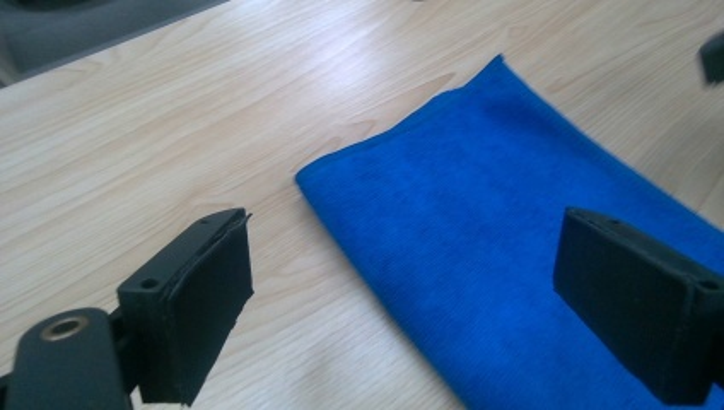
| point column 504, row 43 minus point column 622, row 226 depth (centimetres) | 19.2 |
| point column 518, row 98 range from camera (centimetres) | 23.6 |
| estimated 3D distance, point column 518, row 98 to point column 622, row 226 (centimetres) | 17.5 |
| camera depth of point column 605, row 257 (centimetres) | 8.0 |
| nearer to lens (point column 26, row 298 / point column 595, row 219) | point column 595, row 219 |
| range to point column 347, row 349 (centimetres) | 15.9 |
| d(point column 347, row 349, point column 595, row 219) (centimetres) | 11.2 |
